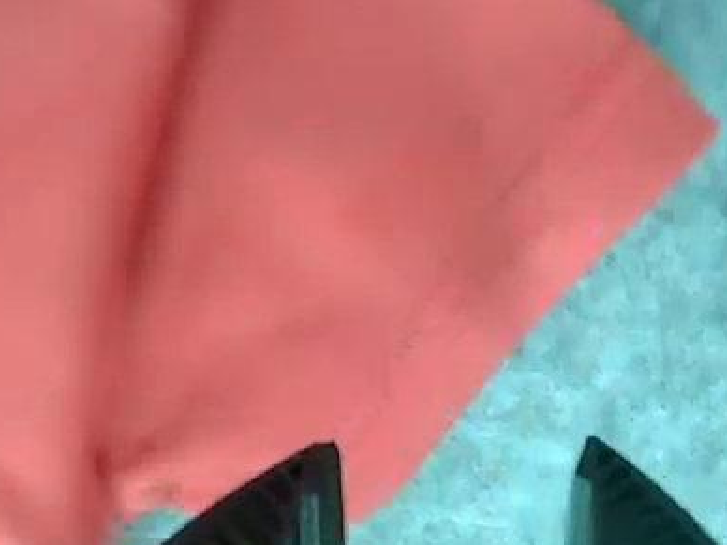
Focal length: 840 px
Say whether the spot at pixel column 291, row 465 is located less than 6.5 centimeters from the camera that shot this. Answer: no
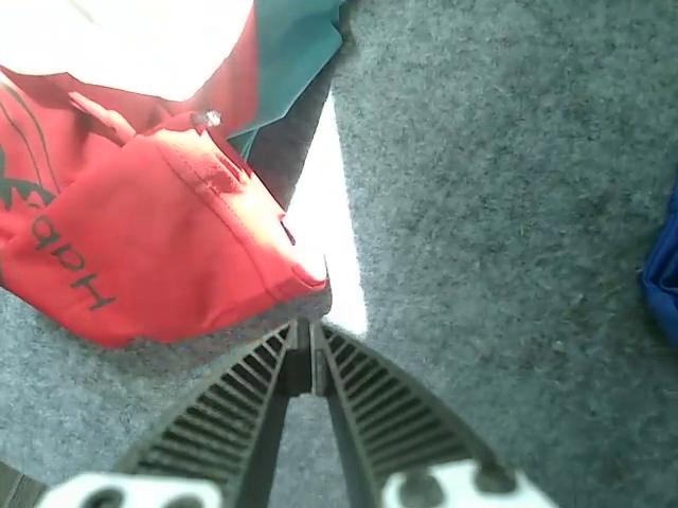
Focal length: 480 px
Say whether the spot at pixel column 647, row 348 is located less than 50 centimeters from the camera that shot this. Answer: yes
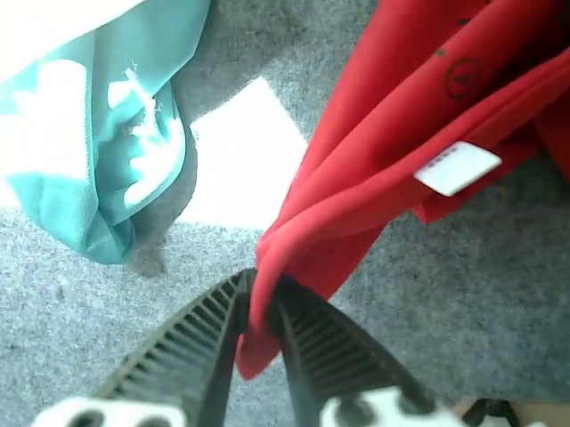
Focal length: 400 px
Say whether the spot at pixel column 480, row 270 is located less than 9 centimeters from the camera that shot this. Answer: no
